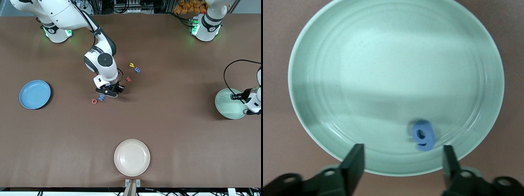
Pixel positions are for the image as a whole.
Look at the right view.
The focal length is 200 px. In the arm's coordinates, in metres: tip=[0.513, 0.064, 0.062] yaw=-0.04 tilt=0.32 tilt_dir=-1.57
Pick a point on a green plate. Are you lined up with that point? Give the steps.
Green plate: pixel (394, 61)
Where the gripper would land: (405, 118)
Offset right in the picture ≈ -0.009 m
Offset up in the picture ≈ 0.065 m
Picture right, in the arm's axes = (cos(yaw), sin(yaw)) = (cos(-0.04), sin(-0.04)) = (0.999, -0.040)
Picture up, in the arm's axes = (-sin(yaw), cos(yaw)) = (0.040, 0.999)
Move = offset right · picture right + offset up · picture up = -0.009 · (0.999, -0.040) + 0.065 · (0.040, 0.999) = (-0.006, 0.065) m
Goal = tip + move = (0.513, 0.064) + (-0.006, 0.065) = (0.507, 0.129) m
Distance to move = √((-0.006)² + 0.065²) = 0.065 m
Lined up (within 0.02 m)? 0.065 ≥ 0.02, so no
